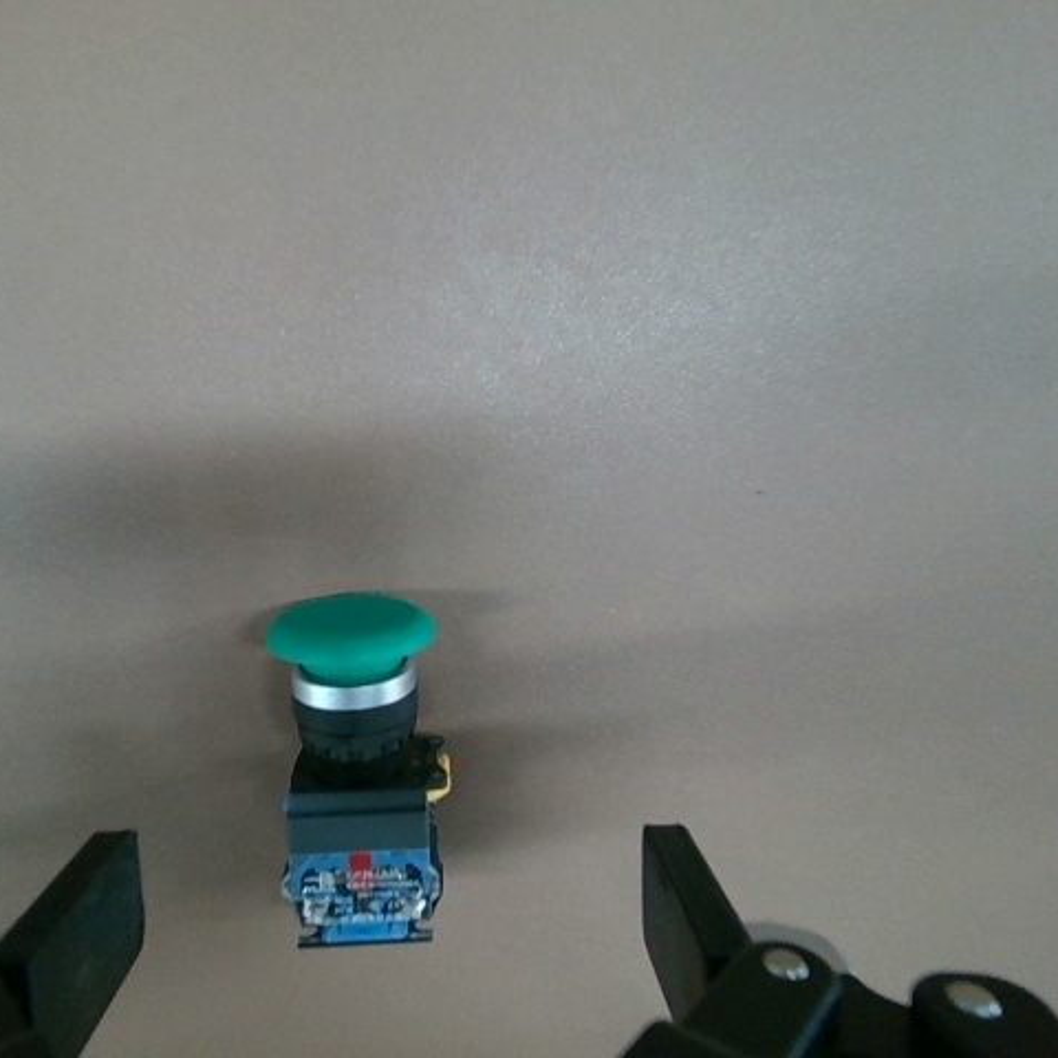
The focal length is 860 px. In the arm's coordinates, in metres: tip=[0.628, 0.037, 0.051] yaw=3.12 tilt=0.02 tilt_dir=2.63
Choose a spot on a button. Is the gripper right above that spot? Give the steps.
Button: pixel (364, 821)
Where the gripper would land: (397, 775)
Gap right in the image ≈ -0.008 m
Gap up in the image ≈ -0.010 m
Image right, in the arm's axes = (cos(yaw), sin(yaw)) = (cos(3.12), sin(3.12)) = (-1.000, 0.022)
Image up, in the arm's axes = (-sin(yaw), cos(yaw)) = (-0.022, -1.000)
Move = gap right * image right + gap up * image up = -0.008 * (-1.000, 0.022) + (-0.010) * (-0.022, -1.000) = (0.008, 0.010) m
New position = tip + move = (0.628, 0.037) + (0.008, 0.010) = (0.636, 0.047) m
Length of the move = sqrt(0.008^2 + 0.010^2) = 0.013 m
Lined up (within 0.02 m)? 0.013 < 0.02, so yes
